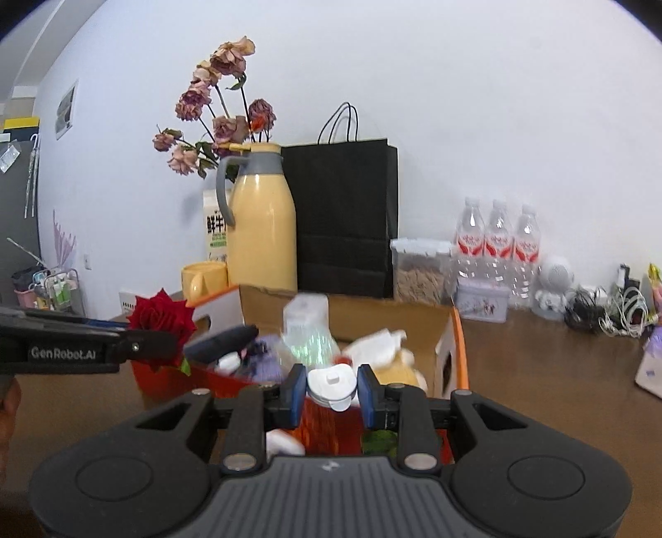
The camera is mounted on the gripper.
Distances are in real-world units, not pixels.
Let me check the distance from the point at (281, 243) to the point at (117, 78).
Around 138.1 cm
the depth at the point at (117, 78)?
Around 90.9 cm
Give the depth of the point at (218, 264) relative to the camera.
Around 61.6 cm
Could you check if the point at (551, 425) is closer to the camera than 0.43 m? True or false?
True
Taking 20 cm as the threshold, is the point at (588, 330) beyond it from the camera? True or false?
True
